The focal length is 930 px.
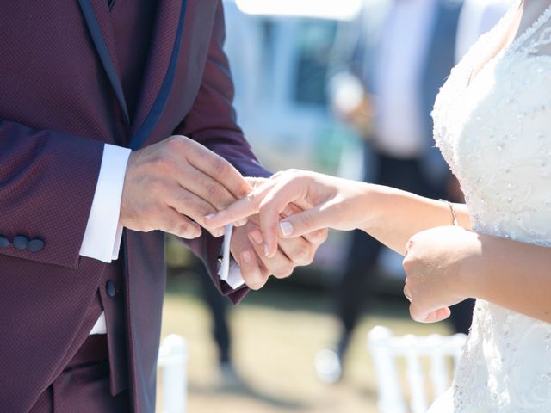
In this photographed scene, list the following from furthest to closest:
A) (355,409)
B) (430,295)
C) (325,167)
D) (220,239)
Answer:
(325,167)
(355,409)
(220,239)
(430,295)

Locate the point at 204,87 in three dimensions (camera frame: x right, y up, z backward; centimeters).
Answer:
(-17, 29, -226)

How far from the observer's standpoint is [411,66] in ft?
17.9

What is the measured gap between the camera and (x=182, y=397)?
2.39 metres

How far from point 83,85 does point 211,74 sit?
51cm

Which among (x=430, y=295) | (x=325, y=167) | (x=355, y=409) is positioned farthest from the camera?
(x=325, y=167)

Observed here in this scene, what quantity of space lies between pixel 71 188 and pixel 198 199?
0.26 meters

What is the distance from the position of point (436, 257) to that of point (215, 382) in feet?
12.4

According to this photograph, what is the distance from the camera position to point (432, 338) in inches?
106

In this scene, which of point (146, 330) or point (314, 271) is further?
point (314, 271)

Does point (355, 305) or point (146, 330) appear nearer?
point (146, 330)

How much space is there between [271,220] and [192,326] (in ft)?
14.8

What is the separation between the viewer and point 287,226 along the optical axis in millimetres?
2027

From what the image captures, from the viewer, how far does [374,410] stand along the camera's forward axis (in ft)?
17.0

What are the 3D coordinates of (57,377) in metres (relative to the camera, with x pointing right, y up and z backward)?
(-0.44, -0.34, -1.86)

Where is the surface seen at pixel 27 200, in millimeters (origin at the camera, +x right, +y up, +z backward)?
(-461, 12, -1718)

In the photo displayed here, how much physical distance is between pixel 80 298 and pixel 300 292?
5.90 m

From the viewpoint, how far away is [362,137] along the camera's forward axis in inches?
231

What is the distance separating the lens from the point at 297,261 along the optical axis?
2.20m

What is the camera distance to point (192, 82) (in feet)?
6.88

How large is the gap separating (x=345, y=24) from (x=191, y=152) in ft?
19.6

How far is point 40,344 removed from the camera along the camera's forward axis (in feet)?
5.92

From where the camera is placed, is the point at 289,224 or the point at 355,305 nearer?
the point at 289,224
